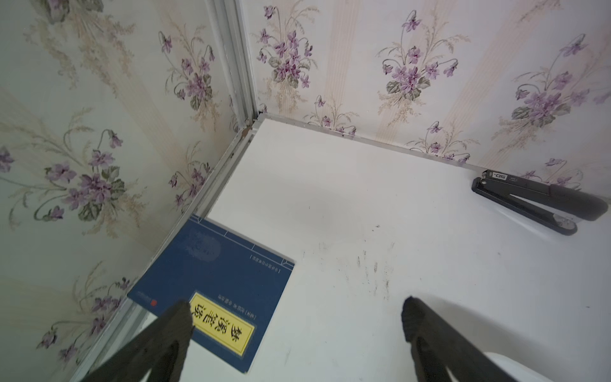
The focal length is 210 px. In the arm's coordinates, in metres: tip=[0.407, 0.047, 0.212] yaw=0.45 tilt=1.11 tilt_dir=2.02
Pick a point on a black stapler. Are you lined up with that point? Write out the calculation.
Black stapler: pixel (536, 201)
Where the gripper would land if lowered straight down: (302, 341)
Gap right in the picture ~ 0.375 m
Gap up in the picture ~ 0.171 m
Picture right, in the arm's axes = (cos(yaw), sin(yaw)) = (cos(0.45), sin(0.45)) = (0.900, 0.435)
Picture up, in the arm's axes = (-sin(yaw), cos(yaw)) = (-0.435, 0.900)
Move = gap right * picture right + gap up * picture up = 0.375 * (0.900, 0.435) + 0.171 * (-0.435, 0.900) = (0.263, 0.317) m
New position = tip + move = (0.407, 0.047) + (0.263, 0.317) = (0.670, 0.364) m
Length of the move = sqrt(0.263**2 + 0.317**2) = 0.412 m
Lined up (within 0.02 m)? 0.412 >= 0.02, so no
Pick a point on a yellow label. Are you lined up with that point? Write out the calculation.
Yellow label: pixel (223, 323)
Where the gripper would land if lowered straight down: (302, 341)
Gap right in the picture ~ -0.099 m
Gap up in the picture ~ 0.017 m
Picture right, in the arm's axes = (cos(yaw), sin(yaw)) = (cos(0.45), sin(0.45)) = (0.900, 0.435)
Picture up, in the arm's axes = (-sin(yaw), cos(yaw)) = (-0.435, 0.900)
Move = gap right * picture right + gap up * picture up = -0.099 * (0.900, 0.435) + 0.017 * (-0.435, 0.900) = (-0.096, -0.028) m
New position = tip + move = (0.407, 0.047) + (-0.096, -0.028) = (0.311, 0.019) m
Length of the move = sqrt((-0.096)**2 + (-0.028)**2) = 0.100 m
Lined up (within 0.02 m)? 0.100 >= 0.02, so no
